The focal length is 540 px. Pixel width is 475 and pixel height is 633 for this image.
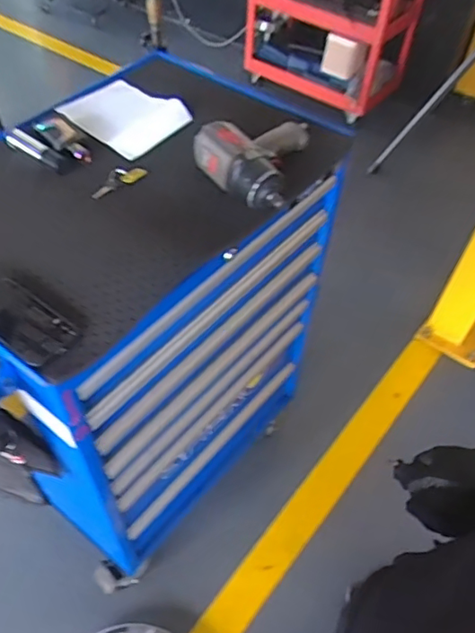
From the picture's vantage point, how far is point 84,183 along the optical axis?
0.872m

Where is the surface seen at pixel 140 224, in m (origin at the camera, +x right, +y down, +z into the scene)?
(-0.145, -0.132, 0.827)

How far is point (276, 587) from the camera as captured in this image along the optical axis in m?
1.429

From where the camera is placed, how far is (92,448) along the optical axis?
30.86 inches

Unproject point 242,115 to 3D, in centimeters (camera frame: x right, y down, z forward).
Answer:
(0.8, -41.2, 121.0)

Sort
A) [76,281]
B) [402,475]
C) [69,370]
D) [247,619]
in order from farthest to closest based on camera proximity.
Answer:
[247,619] > [402,475] > [76,281] > [69,370]

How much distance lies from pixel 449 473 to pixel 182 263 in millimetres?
479

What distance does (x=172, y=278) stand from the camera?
750mm

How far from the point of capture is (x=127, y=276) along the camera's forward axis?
0.741 meters

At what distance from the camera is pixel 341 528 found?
1.590 m

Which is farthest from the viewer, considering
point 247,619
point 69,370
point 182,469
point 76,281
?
point 247,619

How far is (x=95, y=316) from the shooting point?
69.6 cm

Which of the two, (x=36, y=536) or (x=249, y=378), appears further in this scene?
(x=36, y=536)

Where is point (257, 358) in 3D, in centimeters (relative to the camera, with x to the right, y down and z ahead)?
(4.4, 10.2, 127.1)

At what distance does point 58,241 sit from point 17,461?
1.078 ft

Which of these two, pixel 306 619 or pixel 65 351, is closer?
pixel 65 351

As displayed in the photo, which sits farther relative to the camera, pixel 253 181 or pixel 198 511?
pixel 198 511

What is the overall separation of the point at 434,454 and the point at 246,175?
0.501m

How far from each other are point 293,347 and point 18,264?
0.829 m

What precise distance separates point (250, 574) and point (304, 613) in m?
0.177

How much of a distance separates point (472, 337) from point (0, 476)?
1978 millimetres

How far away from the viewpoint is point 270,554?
4.883 ft

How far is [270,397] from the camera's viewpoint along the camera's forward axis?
1.545 metres
